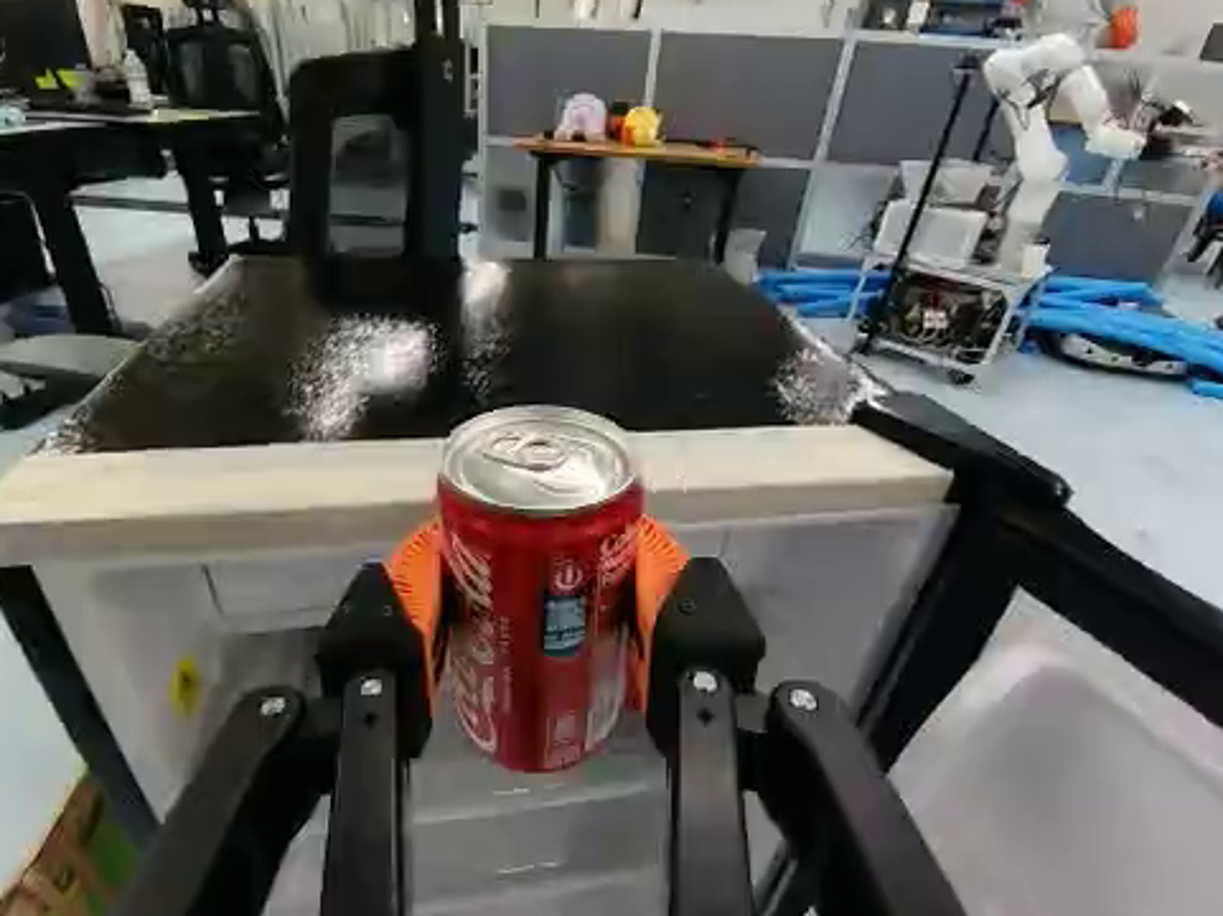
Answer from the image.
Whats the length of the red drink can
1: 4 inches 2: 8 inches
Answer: 1
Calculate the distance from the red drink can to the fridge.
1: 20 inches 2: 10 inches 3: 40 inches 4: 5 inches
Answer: 1
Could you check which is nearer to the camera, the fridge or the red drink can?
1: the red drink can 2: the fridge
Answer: 1
